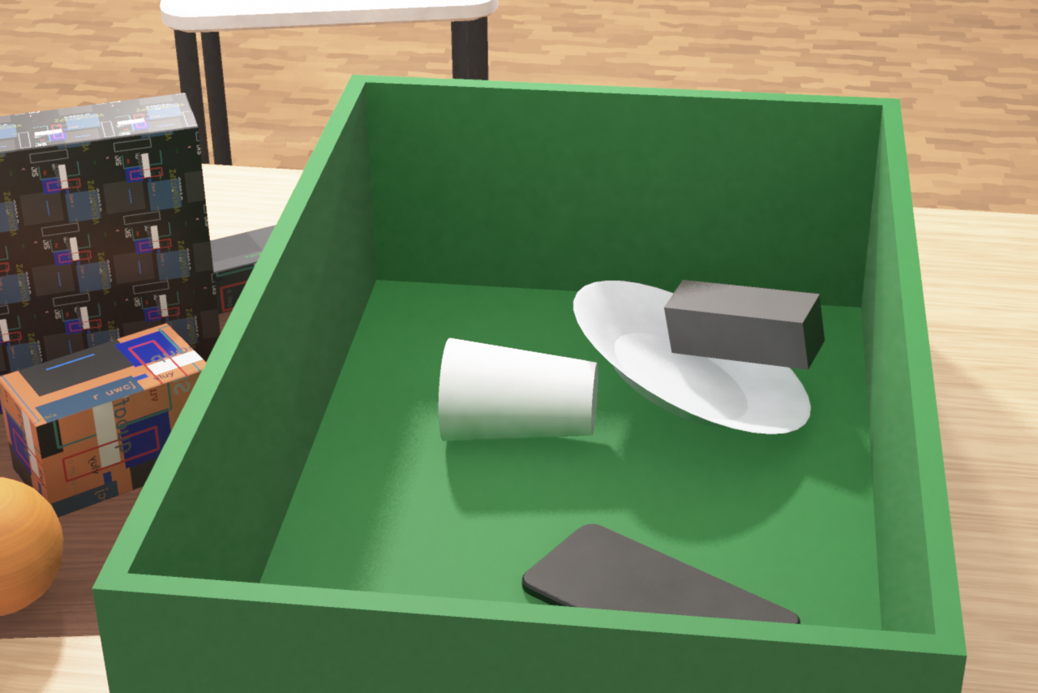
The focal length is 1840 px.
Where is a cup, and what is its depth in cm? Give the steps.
Pixel: (513, 393)
Edges: (439, 389), (597, 389)
Size in the image = 597 - 439 = 158 px
True size ≈ 10.4 cm
Distance = focal length · true size / size in the image = 1840 · 10.4 / 158 = 121.1 cm
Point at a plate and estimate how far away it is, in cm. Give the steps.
Pixel: (681, 377)
Edges: (577, 293), (791, 430)
Size in the image = √((791 - 577)² + (430 - 293)²) = 254 px
True size ≈ 17.4 cm
Distance = focal length · true size / size in the image = 1840 · 17.4 / 254 = 126.0 cm
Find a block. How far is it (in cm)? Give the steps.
Pixel: (745, 324)
Edges: (665, 316), (823, 332)
Size in the image = √((823 - 665)² + (332 - 316)²) = 159 px
True size ≈ 10.9 cm
Distance = focal length · true size / size in the image = 1840 · 10.9 / 159 = 126.1 cm
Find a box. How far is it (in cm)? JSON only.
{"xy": [97, 415], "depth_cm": 116.7}
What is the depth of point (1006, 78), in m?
3.293
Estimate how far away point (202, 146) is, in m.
2.461
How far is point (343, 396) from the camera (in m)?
1.298
